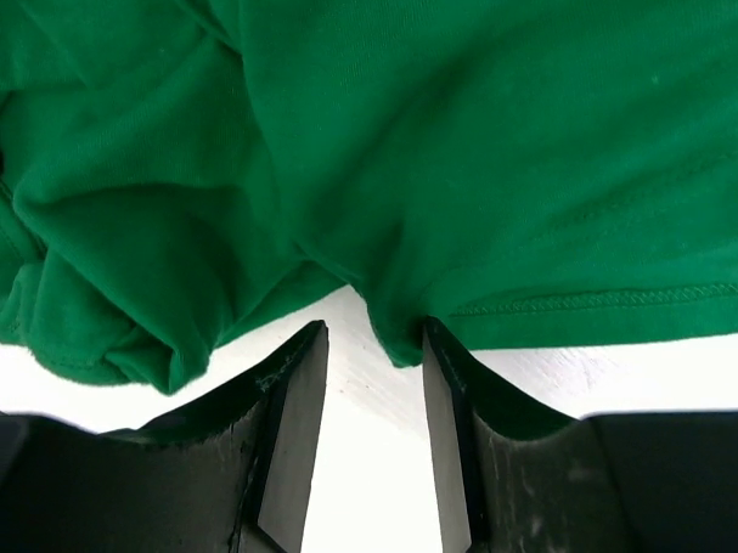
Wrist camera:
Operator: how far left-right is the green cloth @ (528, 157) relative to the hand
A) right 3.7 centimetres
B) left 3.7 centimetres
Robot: A
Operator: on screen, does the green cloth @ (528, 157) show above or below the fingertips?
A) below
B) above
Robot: B
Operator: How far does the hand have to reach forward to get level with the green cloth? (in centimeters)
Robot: 1.0 centimetres
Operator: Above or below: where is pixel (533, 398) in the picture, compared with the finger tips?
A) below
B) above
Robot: A
